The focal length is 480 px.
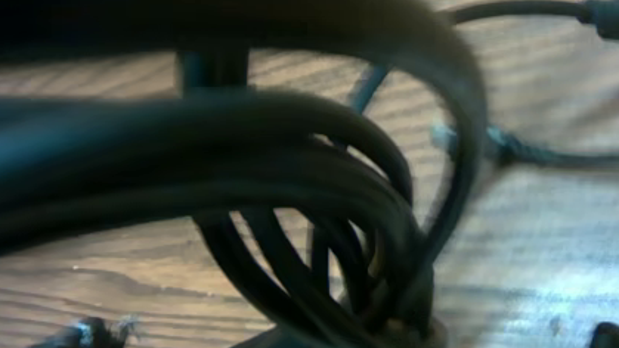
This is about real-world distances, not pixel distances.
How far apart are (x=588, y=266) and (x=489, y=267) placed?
30mm

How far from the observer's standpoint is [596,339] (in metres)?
0.086

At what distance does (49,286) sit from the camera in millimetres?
240

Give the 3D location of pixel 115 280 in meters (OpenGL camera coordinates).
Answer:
(-0.085, -0.048, -0.223)

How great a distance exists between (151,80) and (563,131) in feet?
0.700

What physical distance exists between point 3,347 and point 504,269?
0.227 m

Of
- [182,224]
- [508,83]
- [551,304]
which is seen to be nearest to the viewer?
[551,304]

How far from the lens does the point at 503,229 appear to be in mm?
157

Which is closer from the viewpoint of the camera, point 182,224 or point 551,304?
point 551,304

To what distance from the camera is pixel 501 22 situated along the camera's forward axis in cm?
19.2

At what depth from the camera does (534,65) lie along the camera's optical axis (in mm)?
178

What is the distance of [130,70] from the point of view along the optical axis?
0.289 m

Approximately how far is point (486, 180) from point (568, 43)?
0.065 m

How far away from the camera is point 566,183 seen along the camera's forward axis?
154 mm

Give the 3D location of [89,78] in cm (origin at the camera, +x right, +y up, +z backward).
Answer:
(-13.1, 5.8, -30.3)

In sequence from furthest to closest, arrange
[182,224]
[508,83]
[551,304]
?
[182,224]
[508,83]
[551,304]

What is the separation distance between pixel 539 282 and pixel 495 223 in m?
0.024

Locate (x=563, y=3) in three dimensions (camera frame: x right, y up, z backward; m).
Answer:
(0.103, 0.069, -0.183)

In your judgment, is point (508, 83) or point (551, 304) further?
point (508, 83)

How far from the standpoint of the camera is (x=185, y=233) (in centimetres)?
21.7

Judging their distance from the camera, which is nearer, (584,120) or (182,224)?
(584,120)

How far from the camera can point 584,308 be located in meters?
0.137

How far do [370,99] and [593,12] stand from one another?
93mm
